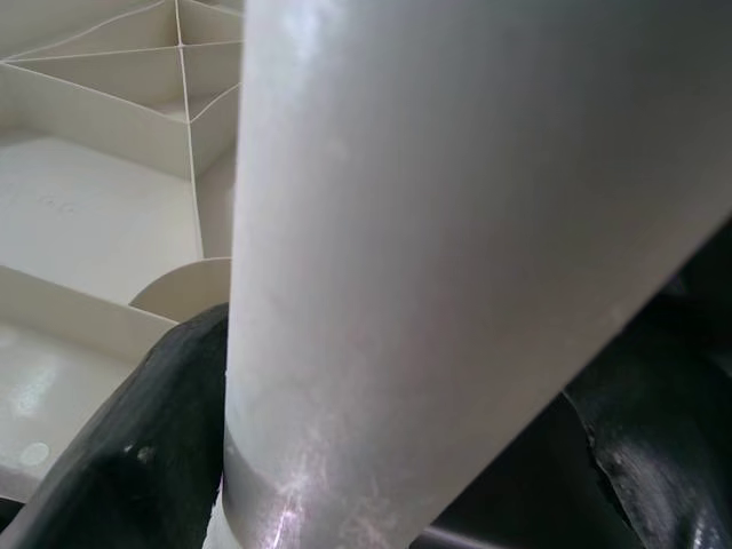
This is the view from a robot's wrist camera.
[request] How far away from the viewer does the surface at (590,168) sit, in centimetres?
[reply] Roughly 4.2 centimetres from the viewpoint.
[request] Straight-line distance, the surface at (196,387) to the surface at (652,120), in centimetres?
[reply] Best guess: 6.2 centimetres.
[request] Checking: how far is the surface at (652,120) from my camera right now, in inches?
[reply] It's about 1.6 inches away.
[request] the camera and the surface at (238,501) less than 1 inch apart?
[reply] No.
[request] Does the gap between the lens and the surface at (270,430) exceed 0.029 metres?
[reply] Yes.
